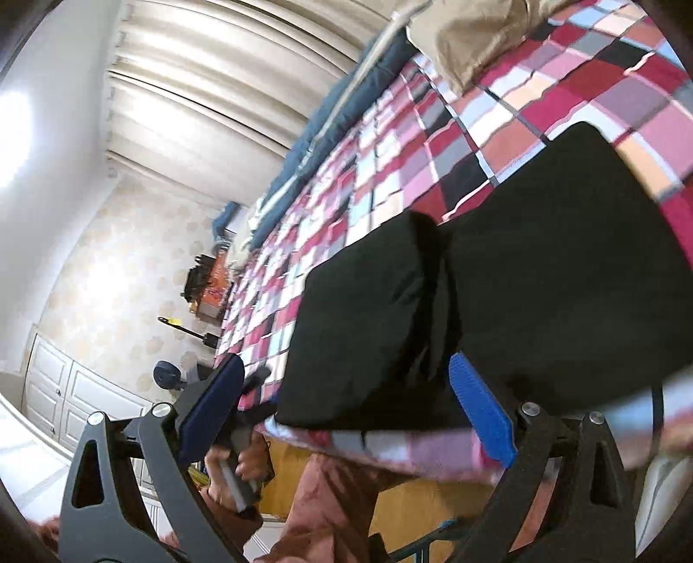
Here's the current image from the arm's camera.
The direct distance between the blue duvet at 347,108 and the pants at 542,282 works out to 907 millimetres.
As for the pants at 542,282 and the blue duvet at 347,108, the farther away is the blue duvet.
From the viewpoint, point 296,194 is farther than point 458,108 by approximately 742 millimetres.
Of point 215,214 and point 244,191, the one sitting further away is point 215,214.
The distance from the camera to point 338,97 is 817 millimetres.
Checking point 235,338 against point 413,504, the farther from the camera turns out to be point 235,338.
